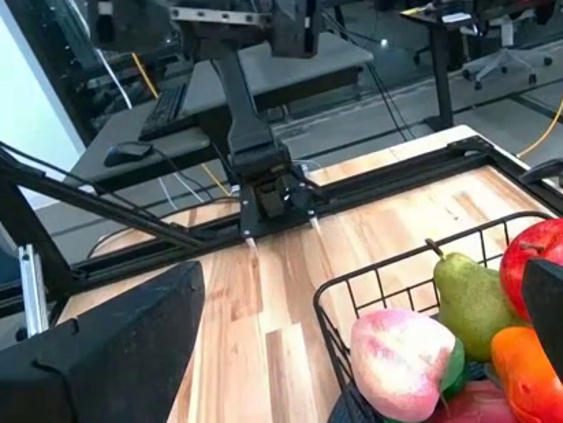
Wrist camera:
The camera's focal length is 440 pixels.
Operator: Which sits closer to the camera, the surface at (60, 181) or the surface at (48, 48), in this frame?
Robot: The surface at (60, 181).
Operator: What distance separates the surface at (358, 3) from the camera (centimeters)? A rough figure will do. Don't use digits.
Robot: Three hundred forty-four centimetres.
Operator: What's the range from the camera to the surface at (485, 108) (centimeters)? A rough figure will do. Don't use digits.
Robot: Three hundred four centimetres.
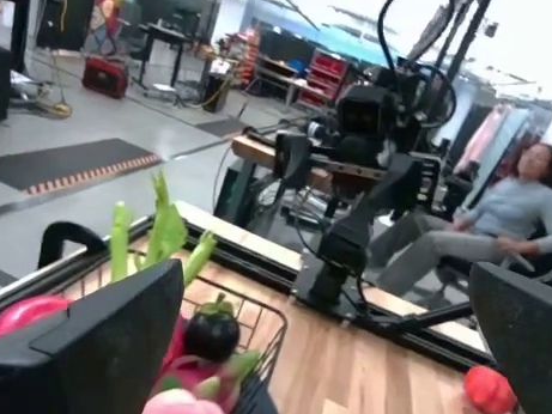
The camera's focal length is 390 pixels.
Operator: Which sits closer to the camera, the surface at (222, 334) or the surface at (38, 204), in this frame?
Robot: The surface at (222, 334).
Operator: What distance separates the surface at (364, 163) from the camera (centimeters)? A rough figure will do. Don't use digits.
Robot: Forty-three centimetres.
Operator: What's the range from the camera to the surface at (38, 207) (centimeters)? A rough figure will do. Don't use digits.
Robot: Two hundred forty centimetres.
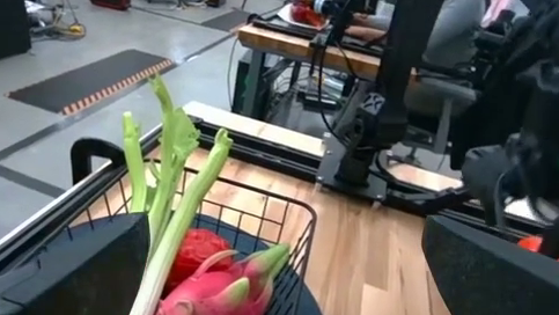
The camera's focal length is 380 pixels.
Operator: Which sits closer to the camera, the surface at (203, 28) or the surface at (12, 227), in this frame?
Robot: The surface at (12, 227).
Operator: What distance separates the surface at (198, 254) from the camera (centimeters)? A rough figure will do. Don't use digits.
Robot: Forty-one centimetres.
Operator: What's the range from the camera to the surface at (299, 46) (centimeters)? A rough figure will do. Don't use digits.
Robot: One hundred sixty-five centimetres.
